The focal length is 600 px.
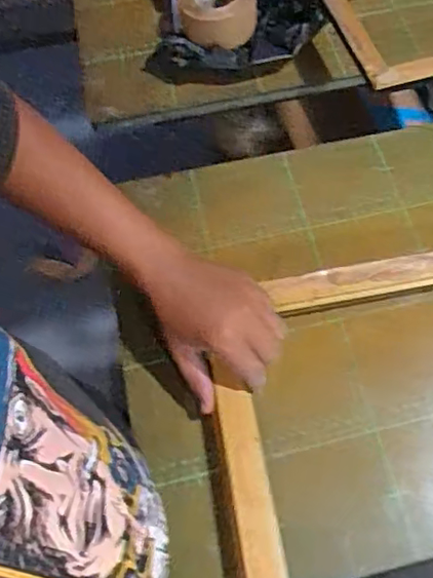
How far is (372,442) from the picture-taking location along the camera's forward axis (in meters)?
0.51

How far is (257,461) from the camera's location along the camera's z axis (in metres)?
0.49

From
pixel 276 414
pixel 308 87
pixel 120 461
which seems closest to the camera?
pixel 120 461

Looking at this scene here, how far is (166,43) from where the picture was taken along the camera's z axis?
70.1 cm

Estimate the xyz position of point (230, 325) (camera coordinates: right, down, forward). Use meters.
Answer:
(0.011, 0.028, 0.480)

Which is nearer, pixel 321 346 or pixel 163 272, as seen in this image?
pixel 163 272

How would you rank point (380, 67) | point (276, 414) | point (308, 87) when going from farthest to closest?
point (308, 87)
point (380, 67)
point (276, 414)

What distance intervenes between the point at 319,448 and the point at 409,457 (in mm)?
74

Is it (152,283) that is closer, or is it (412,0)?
(152,283)

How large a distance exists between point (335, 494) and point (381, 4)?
57.1 centimetres

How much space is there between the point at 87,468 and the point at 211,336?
15.4 cm

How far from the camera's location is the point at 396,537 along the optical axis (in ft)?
1.58

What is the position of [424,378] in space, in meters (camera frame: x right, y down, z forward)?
(0.181, 0.076, 0.527)

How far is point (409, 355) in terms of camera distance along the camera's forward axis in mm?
536

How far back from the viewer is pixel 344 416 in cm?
52.1

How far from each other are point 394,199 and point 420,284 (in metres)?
0.11

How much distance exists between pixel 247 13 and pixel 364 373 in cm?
43.3

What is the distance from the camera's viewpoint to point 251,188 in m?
0.62

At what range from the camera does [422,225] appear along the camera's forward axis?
60.5 cm

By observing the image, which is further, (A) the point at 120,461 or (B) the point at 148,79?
(B) the point at 148,79

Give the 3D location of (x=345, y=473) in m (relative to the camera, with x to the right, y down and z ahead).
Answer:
(0.106, 0.148, 0.506)

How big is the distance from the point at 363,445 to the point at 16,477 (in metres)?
0.30

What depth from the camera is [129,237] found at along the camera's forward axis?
1.616 feet
